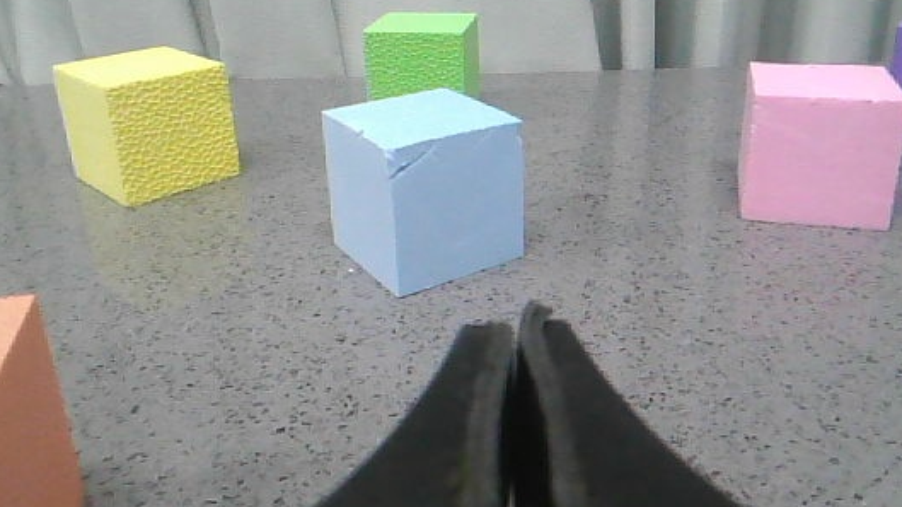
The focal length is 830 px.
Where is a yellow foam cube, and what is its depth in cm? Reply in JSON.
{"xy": [147, 122], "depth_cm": 40.0}
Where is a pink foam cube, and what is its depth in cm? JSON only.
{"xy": [822, 144], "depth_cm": 36.1}
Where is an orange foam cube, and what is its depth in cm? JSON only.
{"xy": [16, 451], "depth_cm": 17.7}
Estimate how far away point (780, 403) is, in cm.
25.7
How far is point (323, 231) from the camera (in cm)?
37.7
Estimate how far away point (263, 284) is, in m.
0.332
